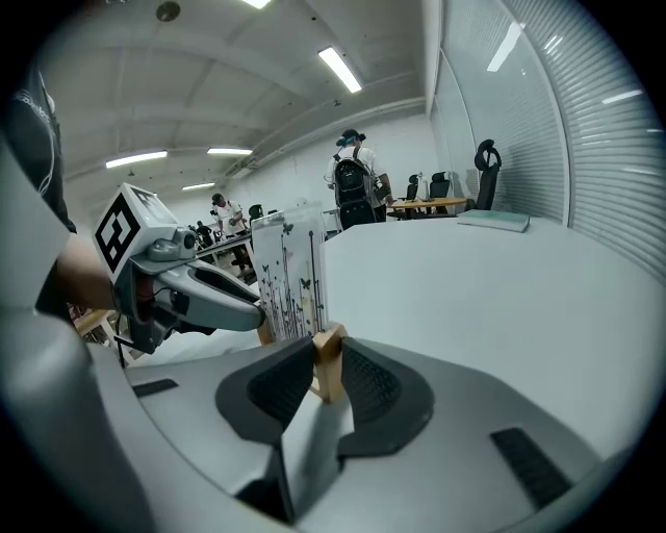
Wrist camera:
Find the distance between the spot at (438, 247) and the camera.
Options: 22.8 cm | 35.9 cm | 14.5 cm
35.9 cm
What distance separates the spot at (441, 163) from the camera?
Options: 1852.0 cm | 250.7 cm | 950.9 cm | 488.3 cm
250.7 cm
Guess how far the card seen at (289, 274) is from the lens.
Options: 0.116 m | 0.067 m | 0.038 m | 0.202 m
0.116 m
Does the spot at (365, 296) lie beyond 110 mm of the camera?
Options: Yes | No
Yes
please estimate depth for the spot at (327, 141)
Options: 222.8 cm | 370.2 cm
370.2 cm
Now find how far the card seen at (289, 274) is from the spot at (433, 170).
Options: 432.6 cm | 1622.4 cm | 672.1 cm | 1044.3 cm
432.6 cm
